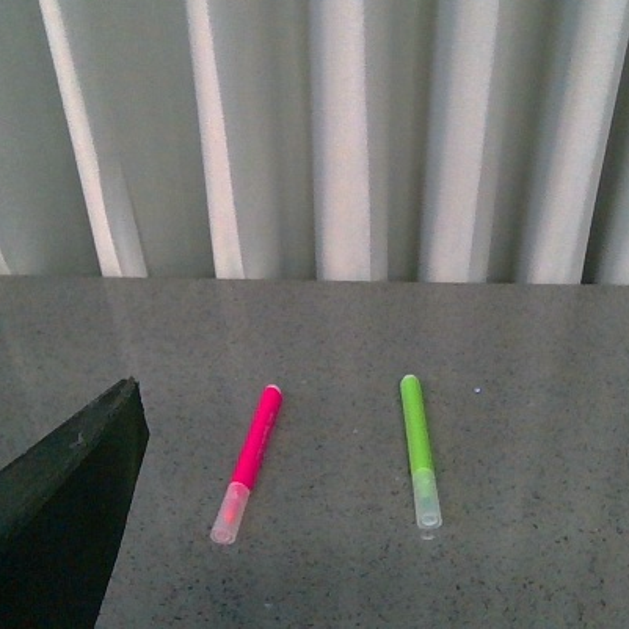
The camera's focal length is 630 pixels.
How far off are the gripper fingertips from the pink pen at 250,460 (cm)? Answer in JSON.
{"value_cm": 35.5}
